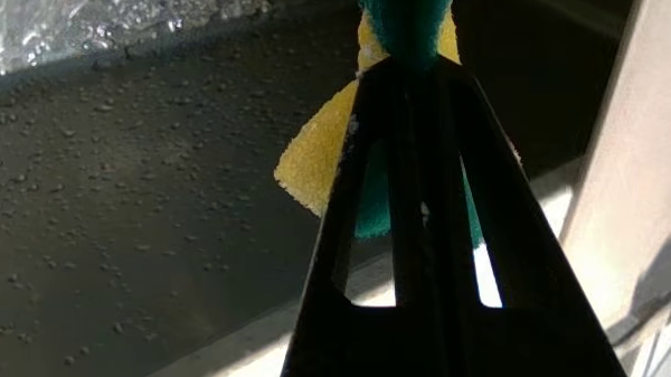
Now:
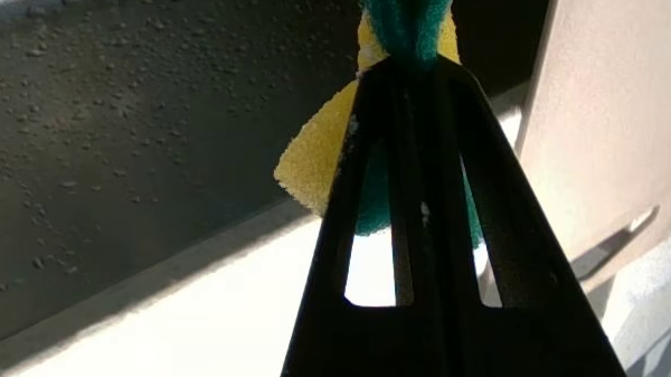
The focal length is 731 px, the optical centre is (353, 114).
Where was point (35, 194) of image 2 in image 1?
[110, 255]
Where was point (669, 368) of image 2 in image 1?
out of view
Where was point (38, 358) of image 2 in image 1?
out of view
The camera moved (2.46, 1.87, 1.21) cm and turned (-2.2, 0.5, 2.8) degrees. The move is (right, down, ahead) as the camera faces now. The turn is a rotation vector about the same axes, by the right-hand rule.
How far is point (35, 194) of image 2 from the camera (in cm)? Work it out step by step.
In image 1: (110, 255)
Lens distortion: small
With the camera's turn undone = (110, 255) rotated by (2.2, -0.5, -2.8) degrees = (111, 238)
Shift in x = 111 - 35 = 76 px
Pixels from centre = 111 - 353 = -242 px
Depth = (focal length · move right - pixels from centre · move ahead) / shift = (731 · 2.46 - (-242) · 1.21) / 76 = (1798.26 - (-292.82)) / 76 = 2091.08 / 76 = 27.5 cm
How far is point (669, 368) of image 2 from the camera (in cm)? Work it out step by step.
In image 1: out of view, so can't triangulate
Depth ≈ 79.0 cm
